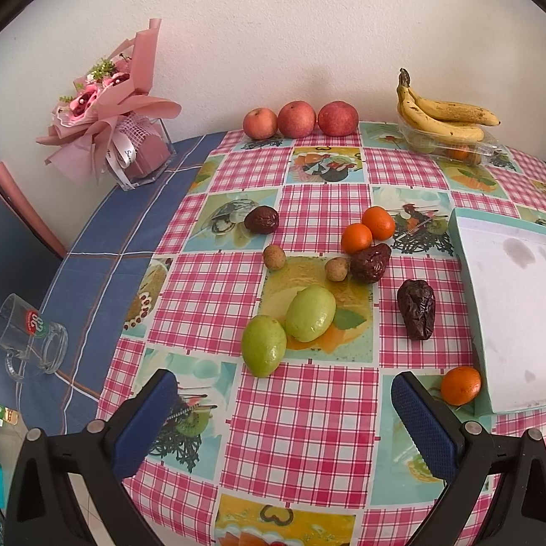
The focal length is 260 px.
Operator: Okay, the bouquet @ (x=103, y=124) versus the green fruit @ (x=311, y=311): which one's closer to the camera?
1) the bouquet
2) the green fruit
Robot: 2
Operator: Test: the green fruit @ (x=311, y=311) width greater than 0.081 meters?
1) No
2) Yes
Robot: 1
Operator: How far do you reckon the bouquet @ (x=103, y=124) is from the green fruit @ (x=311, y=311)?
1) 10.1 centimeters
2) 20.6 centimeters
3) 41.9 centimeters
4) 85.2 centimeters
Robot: 3
